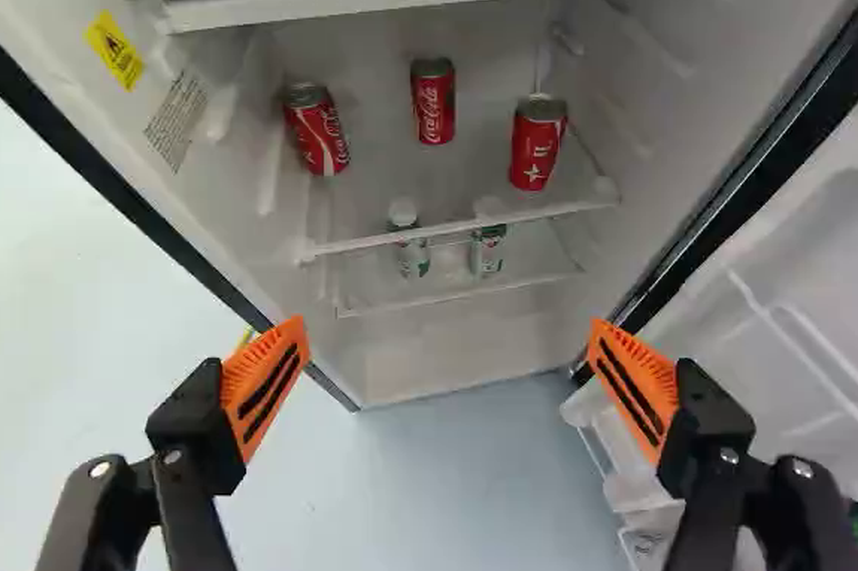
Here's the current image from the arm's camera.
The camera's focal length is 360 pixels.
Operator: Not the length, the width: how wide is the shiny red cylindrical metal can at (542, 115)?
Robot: Best guess: 2.0 inches.
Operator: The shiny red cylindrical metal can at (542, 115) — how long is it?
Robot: About 4.3 inches, I think.
